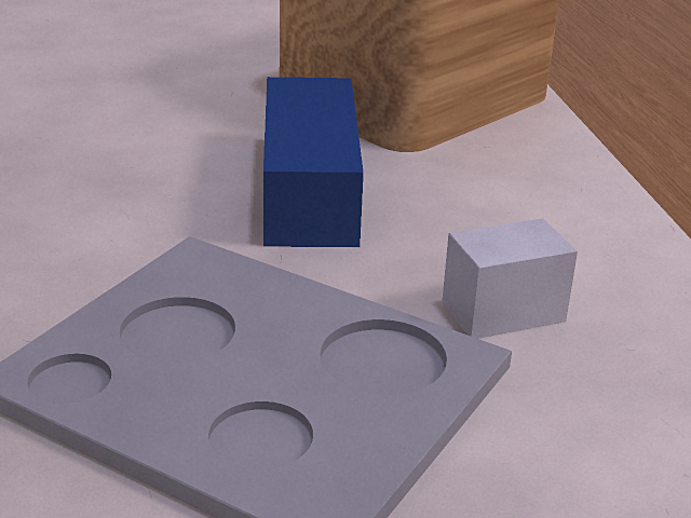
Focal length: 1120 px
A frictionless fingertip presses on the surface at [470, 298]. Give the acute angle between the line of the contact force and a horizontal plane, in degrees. About 1°.
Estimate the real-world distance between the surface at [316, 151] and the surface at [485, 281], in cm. About 11 cm.
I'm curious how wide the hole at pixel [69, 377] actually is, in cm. About 3 cm.
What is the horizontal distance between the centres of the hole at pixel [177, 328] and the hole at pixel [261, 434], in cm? About 7 cm.
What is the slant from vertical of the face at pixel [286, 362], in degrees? About 90°.
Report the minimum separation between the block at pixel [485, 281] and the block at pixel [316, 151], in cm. About 6 cm.
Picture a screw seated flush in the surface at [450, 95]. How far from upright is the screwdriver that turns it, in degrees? About 90°.
